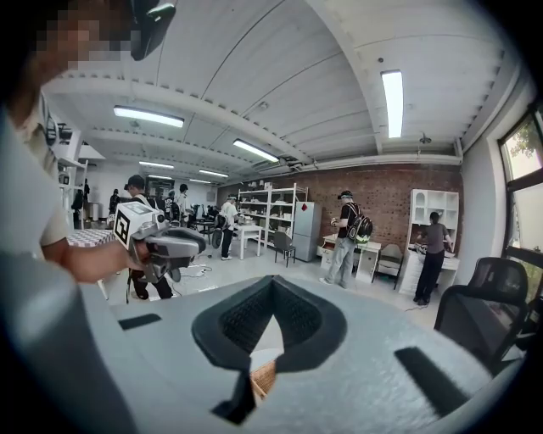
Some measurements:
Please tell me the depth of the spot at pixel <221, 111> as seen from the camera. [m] approximately 1.8 m
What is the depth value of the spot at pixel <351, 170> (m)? approximately 2.9 m
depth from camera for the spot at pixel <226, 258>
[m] approximately 2.9 m
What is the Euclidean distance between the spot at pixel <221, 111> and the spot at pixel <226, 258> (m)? approximately 3.1 m
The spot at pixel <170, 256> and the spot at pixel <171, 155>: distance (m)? approximately 5.5 m
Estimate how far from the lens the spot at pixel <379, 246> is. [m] approximately 2.1 m
